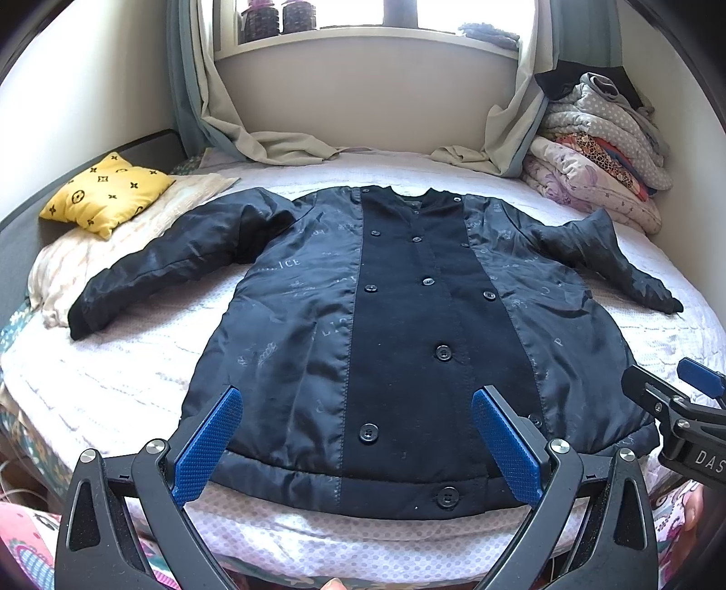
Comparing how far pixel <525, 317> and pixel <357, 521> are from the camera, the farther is pixel <525, 317>.
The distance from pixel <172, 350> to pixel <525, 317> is 39.8 cm.
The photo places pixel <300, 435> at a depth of 19.3 cm.
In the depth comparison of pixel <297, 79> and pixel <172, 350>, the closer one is pixel <172, 350>.
